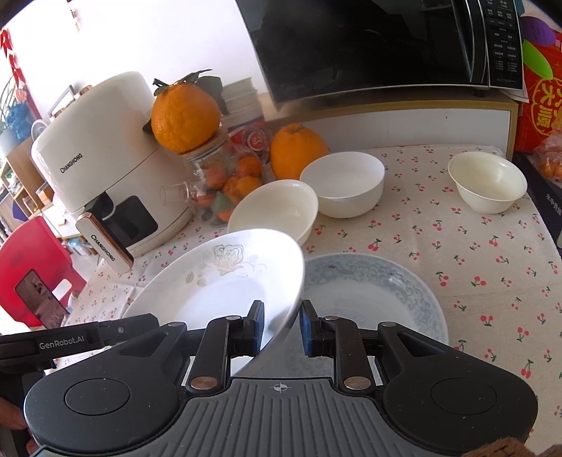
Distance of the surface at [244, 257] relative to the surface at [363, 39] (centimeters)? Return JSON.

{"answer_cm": 35.9}

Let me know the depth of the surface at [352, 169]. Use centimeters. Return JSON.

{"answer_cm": 35.2}

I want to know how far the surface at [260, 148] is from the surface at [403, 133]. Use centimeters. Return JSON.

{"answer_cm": 26.5}

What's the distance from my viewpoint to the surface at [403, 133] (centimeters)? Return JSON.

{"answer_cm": 41.7}

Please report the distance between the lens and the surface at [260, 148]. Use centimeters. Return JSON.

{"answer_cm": 44.6}

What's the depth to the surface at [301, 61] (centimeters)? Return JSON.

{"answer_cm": 33.4}

